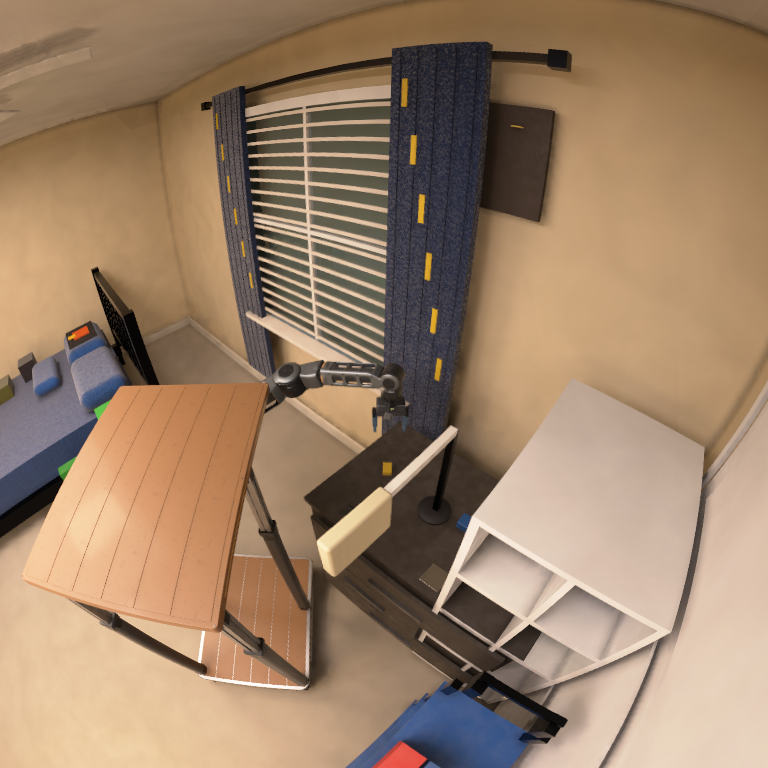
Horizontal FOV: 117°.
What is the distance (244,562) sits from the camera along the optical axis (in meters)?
1.836

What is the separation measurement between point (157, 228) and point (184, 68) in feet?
6.883

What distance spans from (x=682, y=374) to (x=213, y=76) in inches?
129.75

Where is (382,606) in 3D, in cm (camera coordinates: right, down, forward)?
(-0.6, 95.5, 142.1)

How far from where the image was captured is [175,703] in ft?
4.016

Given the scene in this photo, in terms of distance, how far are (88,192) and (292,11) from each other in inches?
117.09

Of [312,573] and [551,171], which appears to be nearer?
[551,171]

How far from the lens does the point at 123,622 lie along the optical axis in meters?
0.840

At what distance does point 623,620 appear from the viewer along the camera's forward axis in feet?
2.244

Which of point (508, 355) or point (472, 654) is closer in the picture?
point (472, 654)

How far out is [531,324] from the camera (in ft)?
4.573

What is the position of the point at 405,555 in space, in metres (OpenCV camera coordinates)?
(0.075, 0.598, 1.217)

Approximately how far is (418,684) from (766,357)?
2.034 metres

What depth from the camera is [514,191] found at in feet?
3.711

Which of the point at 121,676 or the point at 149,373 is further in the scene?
the point at 149,373

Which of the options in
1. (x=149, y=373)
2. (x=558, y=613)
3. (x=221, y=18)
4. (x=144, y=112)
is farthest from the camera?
(x=144, y=112)

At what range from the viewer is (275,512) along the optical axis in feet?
7.450

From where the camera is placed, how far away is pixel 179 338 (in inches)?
154.85

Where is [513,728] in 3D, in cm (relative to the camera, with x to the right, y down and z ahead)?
(34.2, 90.9, 65.2)

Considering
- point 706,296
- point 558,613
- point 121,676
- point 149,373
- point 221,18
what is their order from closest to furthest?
point 558,613 < point 706,296 < point 221,18 < point 121,676 < point 149,373

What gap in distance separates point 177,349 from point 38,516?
92.40 inches

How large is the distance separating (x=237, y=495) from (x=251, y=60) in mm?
2437

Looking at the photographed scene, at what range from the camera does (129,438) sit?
3.032 ft
